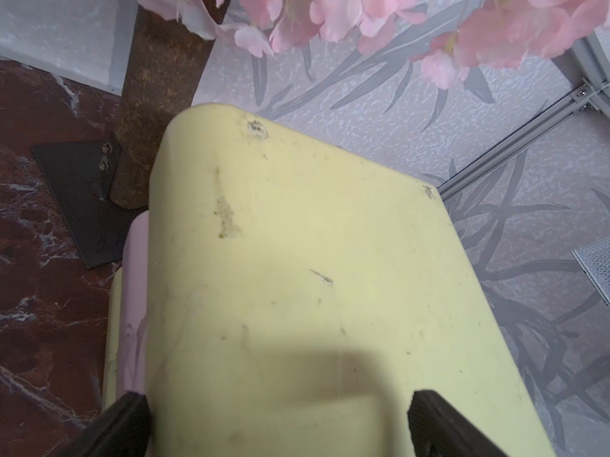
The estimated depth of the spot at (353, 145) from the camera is 64.7 centimetres.
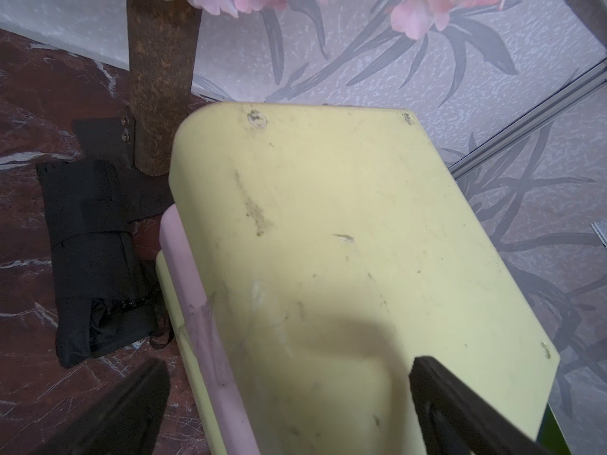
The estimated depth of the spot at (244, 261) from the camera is 9.5 centimetres.
